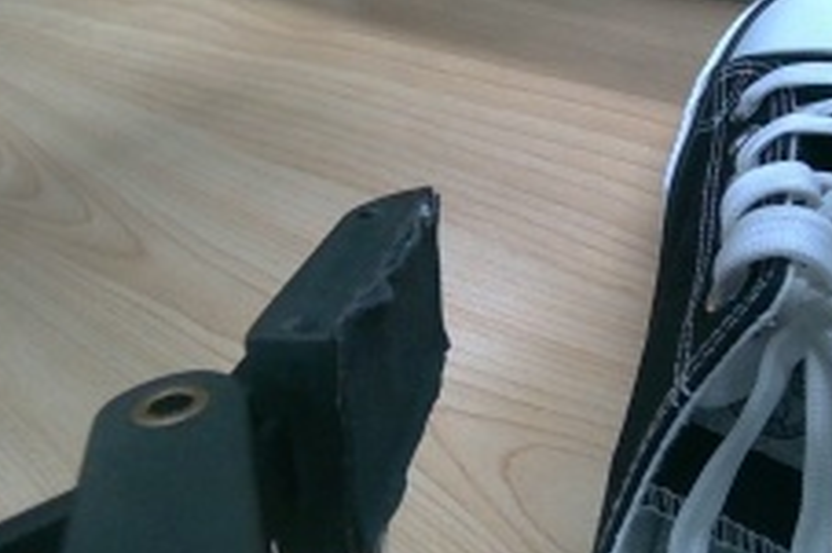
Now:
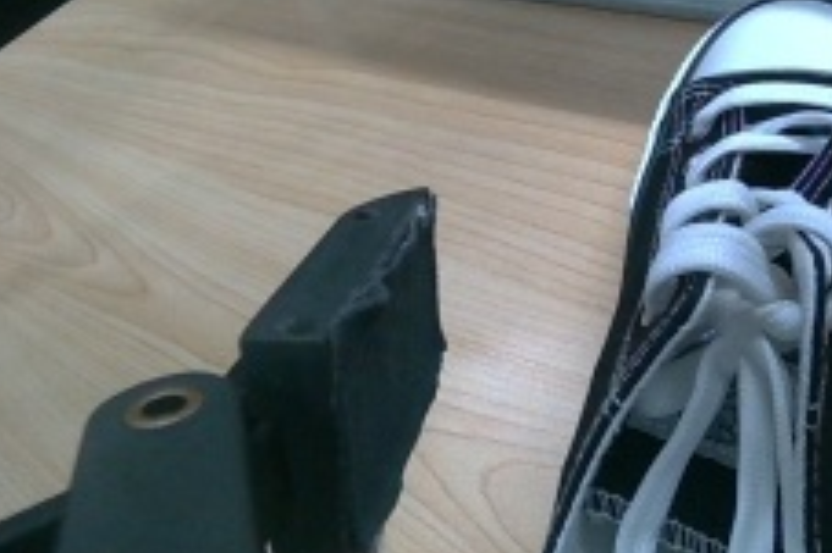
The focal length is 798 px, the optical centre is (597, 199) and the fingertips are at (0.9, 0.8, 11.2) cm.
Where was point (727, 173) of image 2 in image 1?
[785, 155]
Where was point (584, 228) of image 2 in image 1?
[610, 208]
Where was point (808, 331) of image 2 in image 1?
out of view
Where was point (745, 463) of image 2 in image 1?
[811, 461]
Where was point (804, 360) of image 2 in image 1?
out of view
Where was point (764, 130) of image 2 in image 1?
[816, 111]
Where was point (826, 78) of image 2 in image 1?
out of view
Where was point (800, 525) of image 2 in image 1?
out of view
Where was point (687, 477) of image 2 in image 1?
[741, 473]
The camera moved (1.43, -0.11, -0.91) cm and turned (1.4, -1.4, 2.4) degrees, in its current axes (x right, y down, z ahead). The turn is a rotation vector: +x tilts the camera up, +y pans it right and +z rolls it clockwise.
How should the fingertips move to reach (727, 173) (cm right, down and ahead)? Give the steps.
Match in image 1: (785, 155)
Lens distortion: small
Corrected for the turn = (785, 155) rotated by (-1.4, 1.4, -2.4) degrees = (804, 166)
Shift in x = 804 - 727 = 77 px
Pixels from centre = 804 - 597 = 207 px
Depth = (focal length · move right - pixels from centre · move ahead) / shift = (798 · 1.43 - 207 · (-0.91)) / 77 = (1141.14 - (-188.37)) / 77 = 1329.51 / 77 = 17.3 cm
Right of the camera = (x - centre x) · depth / focal length = (727 - 597) · 17.3 / 798 = 2.8 cm
Down from the camera = (y - centre y) · depth / focal length = (173 - 199) · 17.3 / 798 = -0.6 cm
Offset = (right, down, depth) - fingertips = (2.8, -0.6, 17.3) - (0.9, 0.8, 11.2) = (1.9, -1.4, 6.1) cm
Would the fingertips close on that exact spot? no
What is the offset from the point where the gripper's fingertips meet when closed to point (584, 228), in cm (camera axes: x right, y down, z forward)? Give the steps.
Match in image 1: (610, 208)
Lens distortion: small
Corrected for the turn = (610, 208) rotated by (-1.4, 1.4, -2.4) degrees = (630, 227)
Shift in x = 630 - 584 = 46 px
Pixels from centre = 630 - 597 = 33 px
Depth = (focal length · move right - pixels from centre · move ahead) / shift = (798 · 1.43 - 33 · (-0.91)) / 46 = (1141.14 - (-30.03)) / 46 = 1171.17 / 46 = 25.5 cm
Right of the camera = (x - centre x) · depth / focal length = (584 - 597) · 25.5 / 798 = -0.4 cm
Down from the camera = (y - centre y) · depth / focal length = (228 - 199) · 25.5 / 798 = 0.9 cm
Offset = (right, down, depth) - fingertips = (-0.4, 0.9, 25.5) - (0.9, 0.8, 11.2) = (-1.3, 0.1, 14.3) cm
Would the fingertips close on that exact spot? no
